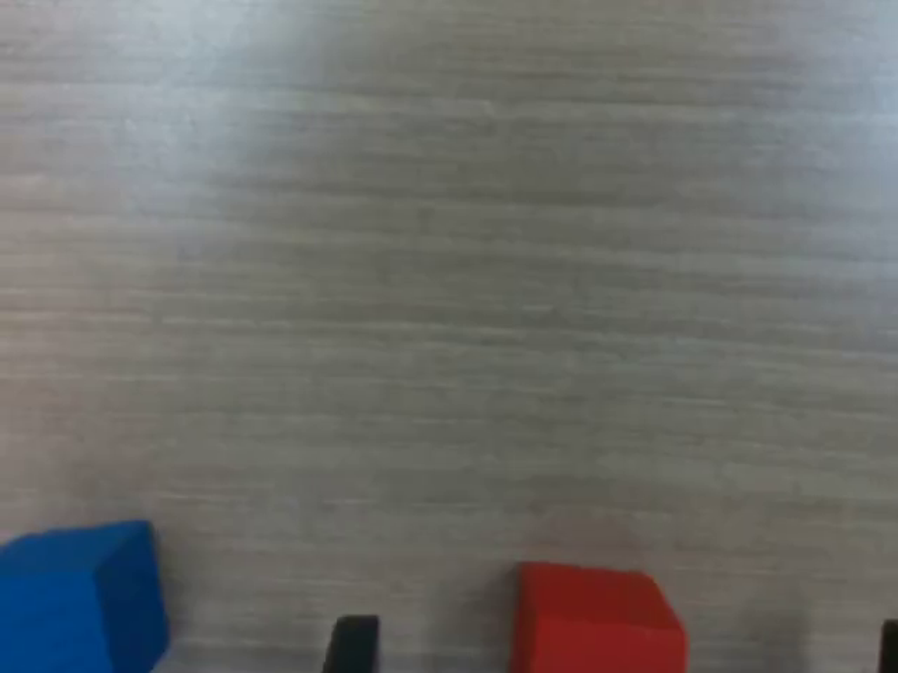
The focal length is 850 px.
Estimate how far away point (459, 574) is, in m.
0.165
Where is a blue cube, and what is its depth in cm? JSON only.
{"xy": [82, 610], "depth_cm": 13.8}
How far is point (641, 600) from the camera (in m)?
0.150
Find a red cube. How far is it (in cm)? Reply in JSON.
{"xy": [587, 620], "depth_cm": 14.0}
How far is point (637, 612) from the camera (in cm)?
14.5
